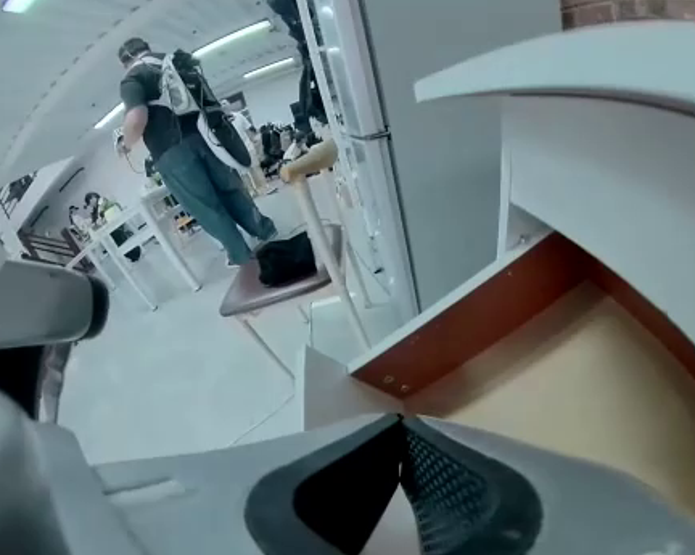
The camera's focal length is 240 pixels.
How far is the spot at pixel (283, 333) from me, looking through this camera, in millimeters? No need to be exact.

Approximately 1132mm.

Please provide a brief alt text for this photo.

Gripper beside an open drawer in a busy room

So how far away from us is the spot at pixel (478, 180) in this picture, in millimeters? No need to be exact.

It's roughly 535mm from the lens.

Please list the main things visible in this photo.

Gripper, drawer, chair, people, backpack, tables, ceiling lights

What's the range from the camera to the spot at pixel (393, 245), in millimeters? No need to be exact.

Approximately 631mm.

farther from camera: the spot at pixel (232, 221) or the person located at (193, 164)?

the spot at pixel (232, 221)

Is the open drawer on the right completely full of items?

No, its visible interior appears empty.

